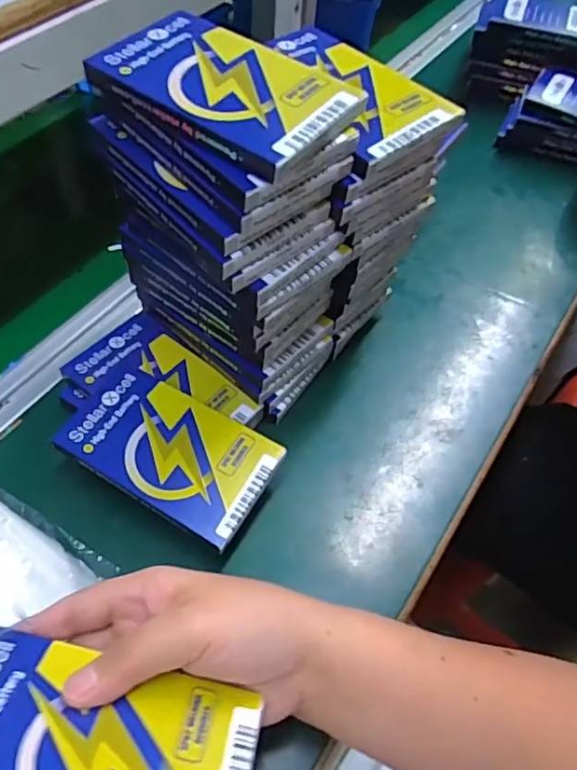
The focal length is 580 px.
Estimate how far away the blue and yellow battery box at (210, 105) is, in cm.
30.6
